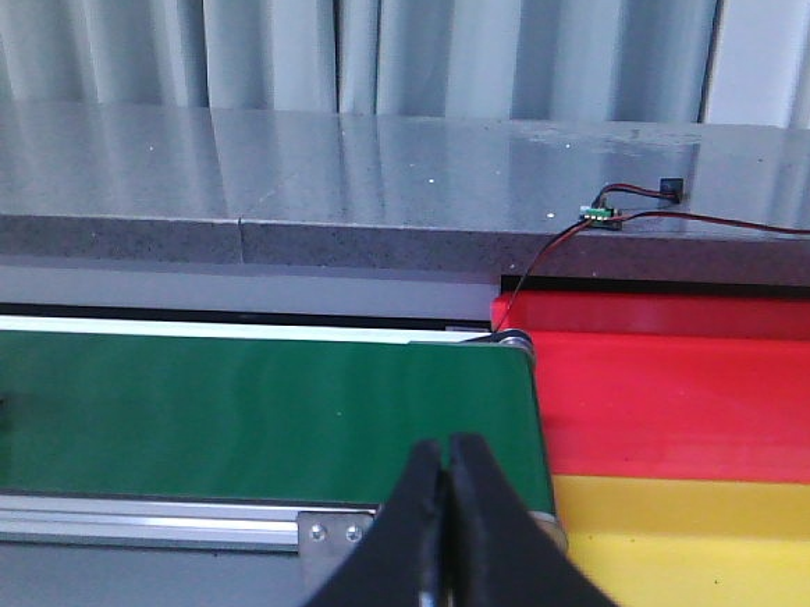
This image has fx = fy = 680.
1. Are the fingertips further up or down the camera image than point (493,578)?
up
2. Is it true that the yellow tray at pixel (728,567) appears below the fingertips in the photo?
yes
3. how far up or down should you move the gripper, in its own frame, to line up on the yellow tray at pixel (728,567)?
176 millimetres down
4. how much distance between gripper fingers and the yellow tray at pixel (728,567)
289 millimetres
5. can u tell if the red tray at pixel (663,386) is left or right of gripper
right
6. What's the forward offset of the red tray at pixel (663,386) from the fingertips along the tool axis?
356 millimetres
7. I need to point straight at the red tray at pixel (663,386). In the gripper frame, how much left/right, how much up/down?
164 millimetres right / 165 millimetres down
